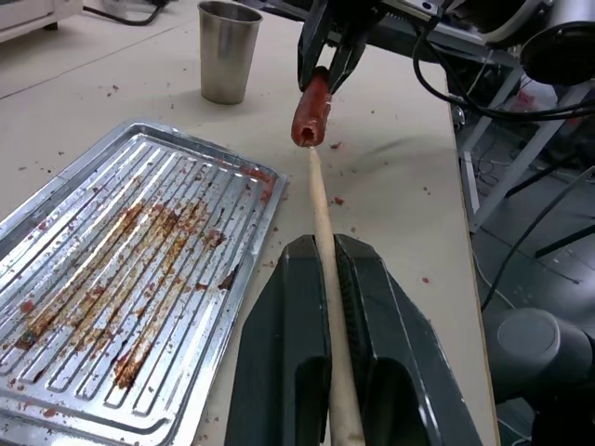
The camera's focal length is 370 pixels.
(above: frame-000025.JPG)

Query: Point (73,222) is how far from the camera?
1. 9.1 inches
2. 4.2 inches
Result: 1
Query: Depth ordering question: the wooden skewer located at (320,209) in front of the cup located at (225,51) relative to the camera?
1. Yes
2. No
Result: 1
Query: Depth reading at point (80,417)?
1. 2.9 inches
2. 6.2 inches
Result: 2
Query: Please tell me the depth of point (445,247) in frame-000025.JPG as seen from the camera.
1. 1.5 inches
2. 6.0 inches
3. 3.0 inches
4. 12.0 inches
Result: 4
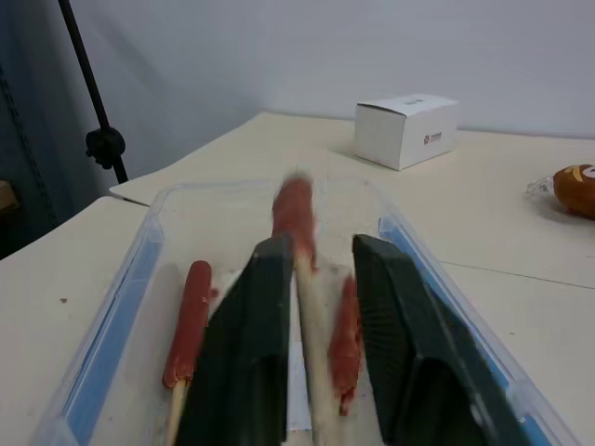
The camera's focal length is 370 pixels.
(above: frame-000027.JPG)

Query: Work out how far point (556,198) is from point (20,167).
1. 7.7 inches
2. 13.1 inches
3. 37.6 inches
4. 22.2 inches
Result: 3
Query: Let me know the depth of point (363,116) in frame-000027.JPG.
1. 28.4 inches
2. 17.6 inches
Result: 2
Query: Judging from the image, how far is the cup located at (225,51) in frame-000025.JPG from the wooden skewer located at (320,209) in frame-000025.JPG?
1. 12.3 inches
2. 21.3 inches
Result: 1
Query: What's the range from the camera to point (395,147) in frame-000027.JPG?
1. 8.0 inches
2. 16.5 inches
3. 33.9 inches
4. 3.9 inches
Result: 2
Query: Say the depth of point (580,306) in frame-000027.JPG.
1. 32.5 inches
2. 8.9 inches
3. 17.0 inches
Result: 2
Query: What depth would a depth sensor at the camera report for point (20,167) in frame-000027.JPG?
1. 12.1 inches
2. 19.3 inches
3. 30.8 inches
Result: 3
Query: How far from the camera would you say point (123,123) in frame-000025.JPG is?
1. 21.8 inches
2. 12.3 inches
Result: 2
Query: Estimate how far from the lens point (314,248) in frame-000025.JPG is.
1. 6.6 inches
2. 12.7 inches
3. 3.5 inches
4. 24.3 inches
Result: 3
